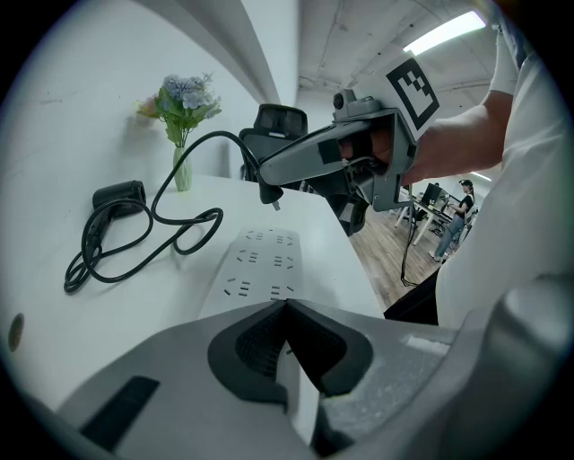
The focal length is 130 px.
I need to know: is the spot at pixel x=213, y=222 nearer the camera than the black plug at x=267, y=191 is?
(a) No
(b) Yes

(a) No

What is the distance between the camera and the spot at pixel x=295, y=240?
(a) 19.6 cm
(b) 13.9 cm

(a) 19.6 cm

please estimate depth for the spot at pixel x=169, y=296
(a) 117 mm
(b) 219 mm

(a) 117 mm

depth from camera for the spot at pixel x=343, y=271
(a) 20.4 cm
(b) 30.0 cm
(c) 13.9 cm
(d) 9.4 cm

(a) 20.4 cm

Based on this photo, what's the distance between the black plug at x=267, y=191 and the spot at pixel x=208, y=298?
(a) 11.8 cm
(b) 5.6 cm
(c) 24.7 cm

(a) 11.8 cm

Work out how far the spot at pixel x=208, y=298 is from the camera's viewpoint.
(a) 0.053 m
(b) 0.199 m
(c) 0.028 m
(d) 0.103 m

(d) 0.103 m

